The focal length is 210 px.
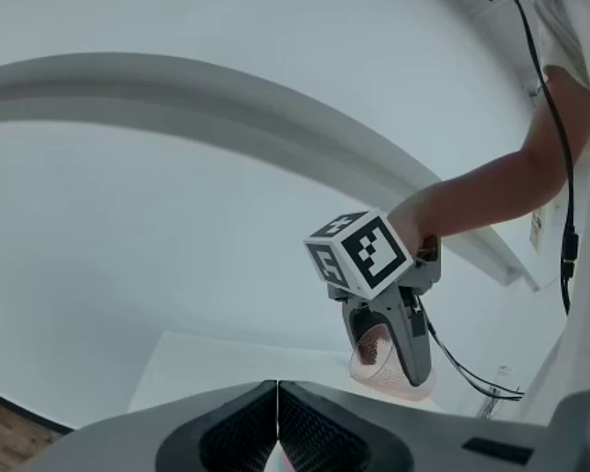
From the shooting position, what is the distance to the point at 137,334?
534 mm

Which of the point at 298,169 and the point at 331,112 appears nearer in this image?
the point at 331,112

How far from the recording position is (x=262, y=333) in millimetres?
669

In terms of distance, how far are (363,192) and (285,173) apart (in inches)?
12.03

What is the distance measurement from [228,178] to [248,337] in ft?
1.747

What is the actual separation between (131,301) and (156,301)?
8.7 centimetres

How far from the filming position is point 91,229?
504 millimetres

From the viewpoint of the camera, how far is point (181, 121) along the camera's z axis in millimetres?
599

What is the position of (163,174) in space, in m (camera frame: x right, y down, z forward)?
(-0.395, -0.203, 0.582)

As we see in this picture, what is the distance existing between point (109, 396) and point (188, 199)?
806mm

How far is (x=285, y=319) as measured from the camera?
0.698 meters

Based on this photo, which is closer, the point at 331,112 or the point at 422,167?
the point at 331,112

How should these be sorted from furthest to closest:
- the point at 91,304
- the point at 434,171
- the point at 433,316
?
1. the point at 433,316
2. the point at 434,171
3. the point at 91,304

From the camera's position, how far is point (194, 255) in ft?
1.989

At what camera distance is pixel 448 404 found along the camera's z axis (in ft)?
3.712

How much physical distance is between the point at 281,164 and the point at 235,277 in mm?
399

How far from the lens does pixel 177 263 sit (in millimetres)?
589

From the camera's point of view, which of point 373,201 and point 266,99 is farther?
point 373,201

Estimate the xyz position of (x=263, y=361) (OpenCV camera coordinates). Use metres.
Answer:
(-0.085, 0.350, 0.515)

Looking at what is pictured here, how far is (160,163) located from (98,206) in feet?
0.800

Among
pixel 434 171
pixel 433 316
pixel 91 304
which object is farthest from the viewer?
pixel 433 316

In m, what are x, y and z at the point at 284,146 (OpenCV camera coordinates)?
(-0.032, -0.299, 0.700)

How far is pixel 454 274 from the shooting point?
39.42 inches
